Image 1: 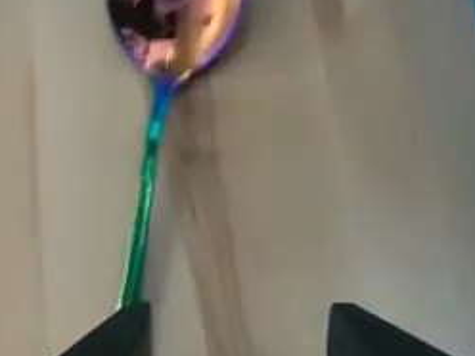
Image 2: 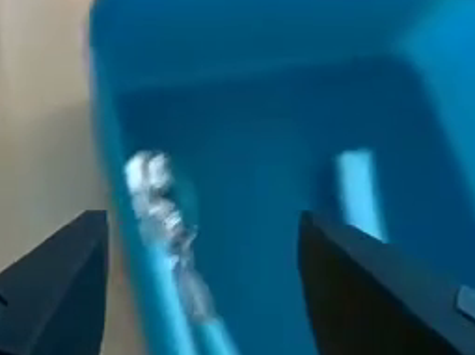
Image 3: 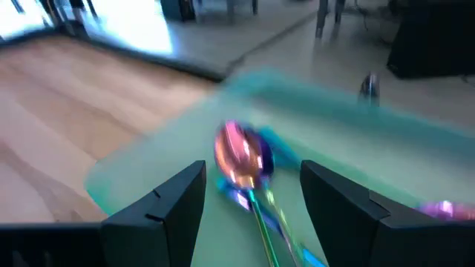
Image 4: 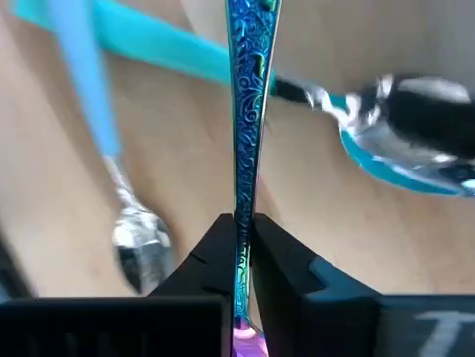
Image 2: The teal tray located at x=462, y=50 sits 11.4 in from the camera.
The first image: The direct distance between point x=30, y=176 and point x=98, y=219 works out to 1.0 in.
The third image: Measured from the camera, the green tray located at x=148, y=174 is 9.0 in away.
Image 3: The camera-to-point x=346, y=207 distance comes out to 2.8 in.
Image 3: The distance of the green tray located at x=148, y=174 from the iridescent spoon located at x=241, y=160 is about 3.6 in.
